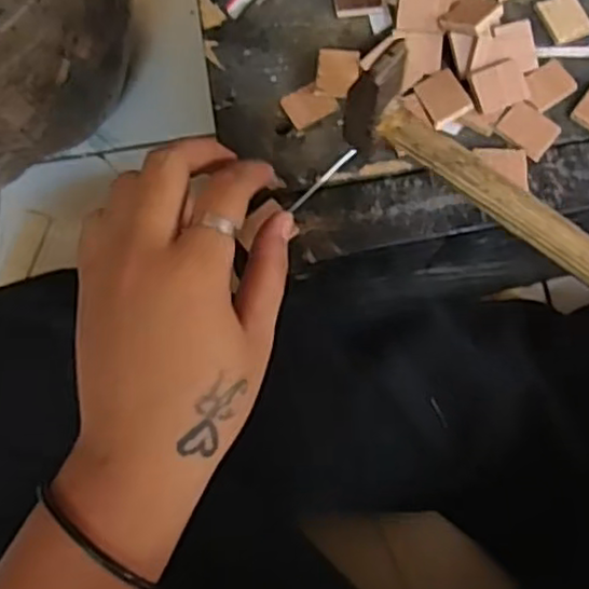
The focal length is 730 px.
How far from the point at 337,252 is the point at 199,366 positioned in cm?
9.5

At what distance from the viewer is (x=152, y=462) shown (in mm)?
267

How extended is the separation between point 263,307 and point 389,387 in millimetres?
163

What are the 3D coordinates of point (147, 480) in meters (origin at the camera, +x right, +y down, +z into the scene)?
(-0.051, 0.063, 0.268)

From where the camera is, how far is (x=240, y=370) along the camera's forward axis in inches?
10.78

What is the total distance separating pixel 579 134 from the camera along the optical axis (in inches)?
13.01

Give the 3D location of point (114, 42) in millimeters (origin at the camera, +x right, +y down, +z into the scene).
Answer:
(-123, -173, 485)

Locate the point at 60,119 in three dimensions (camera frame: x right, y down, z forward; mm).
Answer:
(-155, -117, 478)

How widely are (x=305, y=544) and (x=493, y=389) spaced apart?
138 millimetres

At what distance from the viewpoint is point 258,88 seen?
0.347m

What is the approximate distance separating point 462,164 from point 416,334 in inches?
7.56

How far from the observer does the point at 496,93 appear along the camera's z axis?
324 mm

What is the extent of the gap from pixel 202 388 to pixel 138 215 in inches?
2.61

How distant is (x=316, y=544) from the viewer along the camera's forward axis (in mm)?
431

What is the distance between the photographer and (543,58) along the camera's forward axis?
0.334 meters

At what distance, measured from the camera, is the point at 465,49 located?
0.328m

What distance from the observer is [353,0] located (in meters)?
0.344

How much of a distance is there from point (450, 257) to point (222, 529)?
0.193 meters
